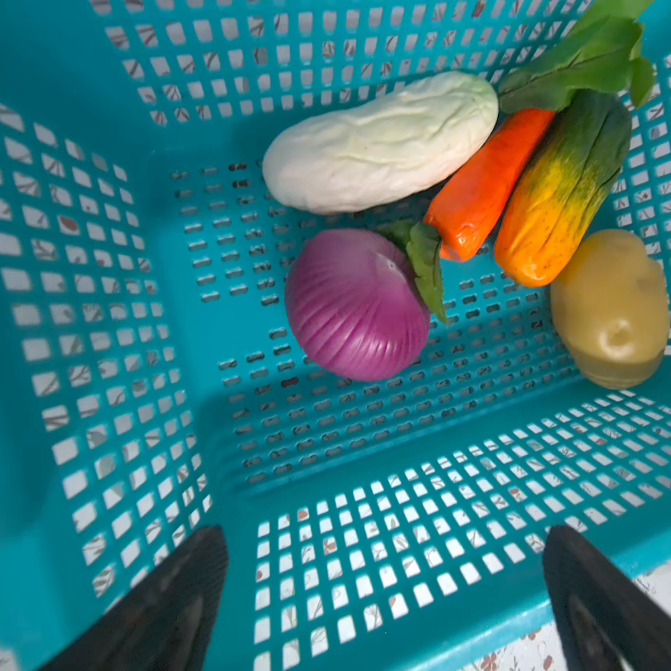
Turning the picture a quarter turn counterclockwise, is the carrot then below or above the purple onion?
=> above
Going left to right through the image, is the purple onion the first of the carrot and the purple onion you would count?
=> yes
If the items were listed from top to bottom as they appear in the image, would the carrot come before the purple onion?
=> yes
